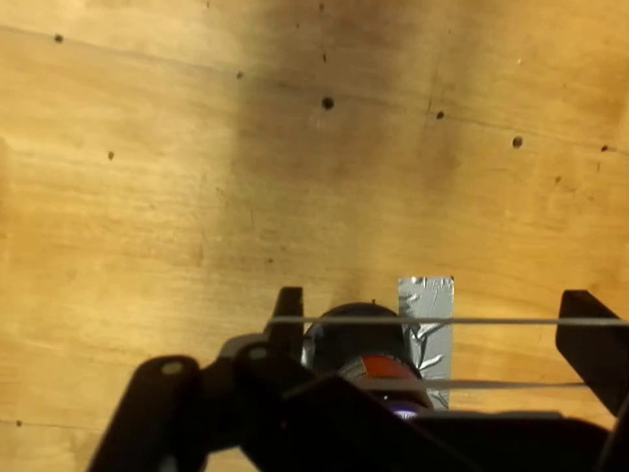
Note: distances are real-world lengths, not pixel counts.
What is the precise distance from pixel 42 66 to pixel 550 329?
17.95 inches

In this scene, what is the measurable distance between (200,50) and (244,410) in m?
0.306

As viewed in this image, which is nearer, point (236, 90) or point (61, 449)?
point (236, 90)

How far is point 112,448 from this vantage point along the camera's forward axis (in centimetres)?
8.7

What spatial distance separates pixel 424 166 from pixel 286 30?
14.7 centimetres

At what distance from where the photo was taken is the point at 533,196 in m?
0.391

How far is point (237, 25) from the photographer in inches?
13.90

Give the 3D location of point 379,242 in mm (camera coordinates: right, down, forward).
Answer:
(54, 6, 393)

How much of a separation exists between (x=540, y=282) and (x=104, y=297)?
362 millimetres

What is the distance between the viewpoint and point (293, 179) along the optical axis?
1.243 ft

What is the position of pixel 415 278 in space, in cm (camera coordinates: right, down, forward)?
(8.6, 3.6, 40.1)

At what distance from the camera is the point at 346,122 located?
0.371 metres

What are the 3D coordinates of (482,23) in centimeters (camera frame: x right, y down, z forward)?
(12.8, -16.2, 36.0)

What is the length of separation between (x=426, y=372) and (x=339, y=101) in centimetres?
24.1

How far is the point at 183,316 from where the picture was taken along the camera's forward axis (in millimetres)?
396

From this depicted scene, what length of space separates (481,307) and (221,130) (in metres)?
0.261

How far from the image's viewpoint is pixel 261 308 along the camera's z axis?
398mm

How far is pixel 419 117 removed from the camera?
0.373m

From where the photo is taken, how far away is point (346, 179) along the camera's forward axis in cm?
38.1
